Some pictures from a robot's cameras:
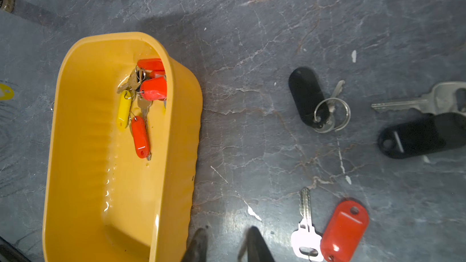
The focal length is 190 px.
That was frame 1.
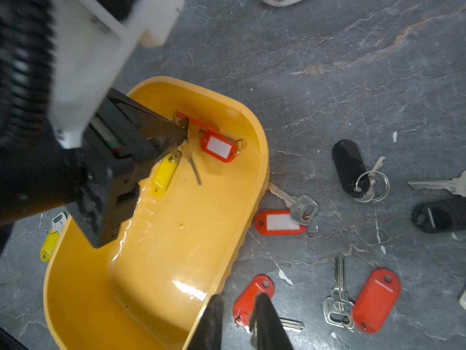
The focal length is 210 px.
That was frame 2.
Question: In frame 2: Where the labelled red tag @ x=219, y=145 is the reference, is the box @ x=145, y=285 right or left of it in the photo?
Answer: Left

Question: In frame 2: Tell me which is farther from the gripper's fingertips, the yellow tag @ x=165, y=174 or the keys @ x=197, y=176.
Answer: The yellow tag

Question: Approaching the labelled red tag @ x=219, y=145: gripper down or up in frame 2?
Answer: Up

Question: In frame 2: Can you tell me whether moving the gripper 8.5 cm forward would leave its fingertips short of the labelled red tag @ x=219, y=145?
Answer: Yes

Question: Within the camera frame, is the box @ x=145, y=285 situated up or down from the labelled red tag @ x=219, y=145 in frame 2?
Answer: Down

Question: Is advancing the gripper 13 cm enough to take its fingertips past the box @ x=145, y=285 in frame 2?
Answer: Yes

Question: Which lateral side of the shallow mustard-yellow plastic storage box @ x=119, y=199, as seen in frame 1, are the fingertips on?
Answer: Right

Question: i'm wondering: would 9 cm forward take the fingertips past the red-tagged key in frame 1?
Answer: No

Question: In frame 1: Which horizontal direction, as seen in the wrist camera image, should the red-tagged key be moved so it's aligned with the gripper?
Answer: Right

